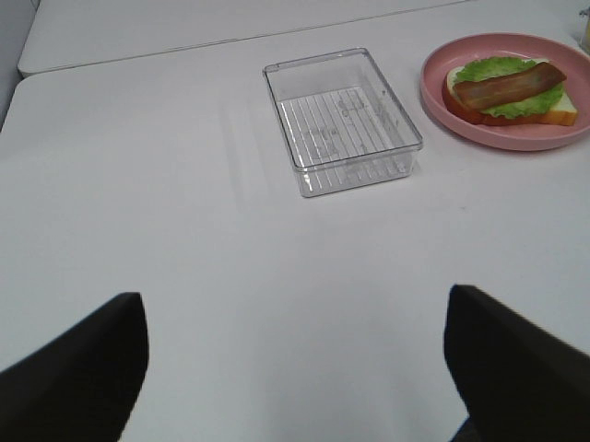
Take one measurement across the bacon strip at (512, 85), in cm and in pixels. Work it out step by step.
Physical size ~ 12.4 cm
Opposite edges: (460, 99), (563, 73)
Size in pixels = sqrt((563 - 460)**2 + (99 - 73)**2) = 106 px
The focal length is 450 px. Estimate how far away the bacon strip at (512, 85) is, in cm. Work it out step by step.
Distance = focal length * physical size / size in pixels = 450 * 12.4 / 106 = 52.6 cm
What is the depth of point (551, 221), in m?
0.44
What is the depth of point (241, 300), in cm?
40.2
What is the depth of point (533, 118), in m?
0.51
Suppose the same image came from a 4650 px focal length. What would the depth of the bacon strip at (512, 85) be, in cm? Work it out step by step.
Distance = focal length * physical size / size in pixels = 4650 * 12.4 / 106 = 544.0 cm
